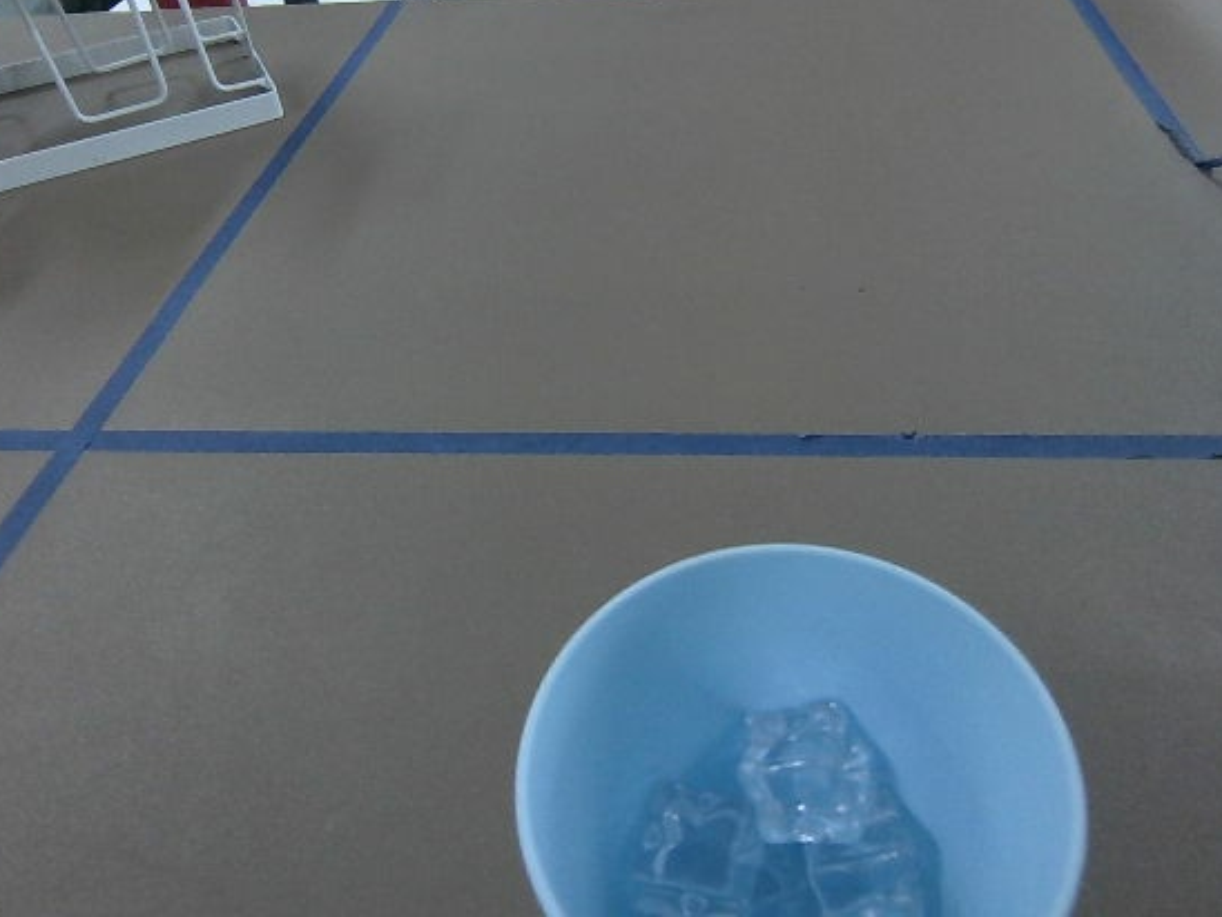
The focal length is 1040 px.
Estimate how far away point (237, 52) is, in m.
0.583
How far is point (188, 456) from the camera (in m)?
0.330
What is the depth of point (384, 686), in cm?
25.9
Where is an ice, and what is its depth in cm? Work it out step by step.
Position in the image: (810, 770)
Endpoints: (739, 771), (888, 771)
Size in pixels = 888 - 739 = 149 px
Real size ≈ 2.6 cm
Depth = focal length * real size / size in pixels = 1040 * 2.6 / 149 = 18.1 cm
